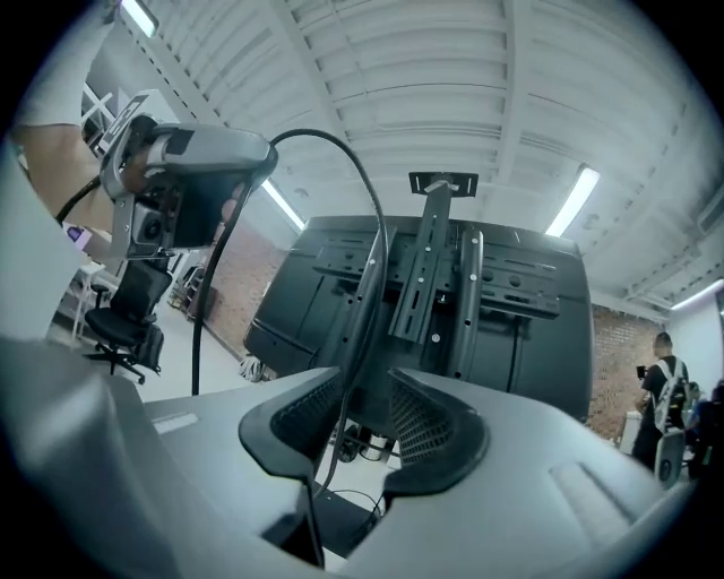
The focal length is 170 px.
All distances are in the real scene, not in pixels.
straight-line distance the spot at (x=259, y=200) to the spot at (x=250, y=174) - 3.4 m
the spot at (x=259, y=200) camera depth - 2.6 m
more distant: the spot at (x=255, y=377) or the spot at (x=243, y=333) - The spot at (x=243, y=333)
